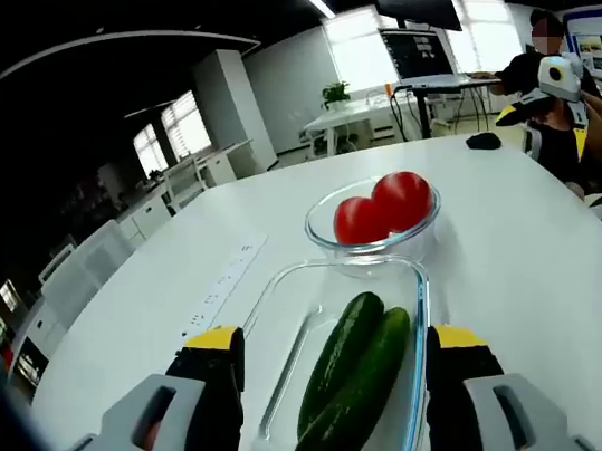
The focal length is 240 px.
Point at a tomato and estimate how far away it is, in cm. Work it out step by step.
Location: (401, 193)
Endpoints: (390, 174), (418, 223)
Span in the image = sqrt((418 - 390)^2 + (223 - 174)^2) = 56 px
Real span ≈ 5.6 cm
Depth = focal length * real span / span in the image = 240 * 5.6 / 56 = 24.0 cm
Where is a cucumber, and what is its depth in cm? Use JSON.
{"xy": [350, 338], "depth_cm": 15.9}
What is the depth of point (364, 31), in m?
3.439
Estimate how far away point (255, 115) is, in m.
3.866
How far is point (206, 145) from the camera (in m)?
4.088
